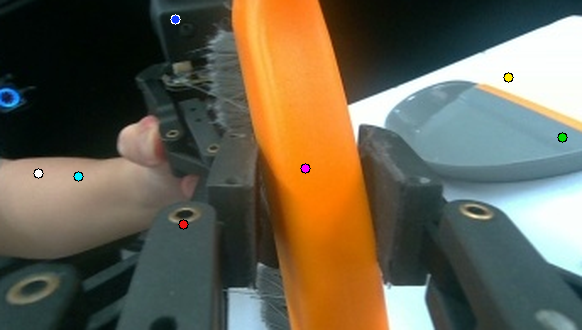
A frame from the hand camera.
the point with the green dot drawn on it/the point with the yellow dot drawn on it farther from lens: point with the yellow dot drawn on it
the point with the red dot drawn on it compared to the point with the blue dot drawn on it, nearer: point with the red dot drawn on it
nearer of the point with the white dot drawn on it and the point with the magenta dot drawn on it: point with the magenta dot drawn on it
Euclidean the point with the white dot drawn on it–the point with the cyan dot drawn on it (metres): 0.048
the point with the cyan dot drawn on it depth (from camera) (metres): 0.348
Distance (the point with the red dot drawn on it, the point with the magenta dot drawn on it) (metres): 0.030
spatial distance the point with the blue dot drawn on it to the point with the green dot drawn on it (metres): 0.312
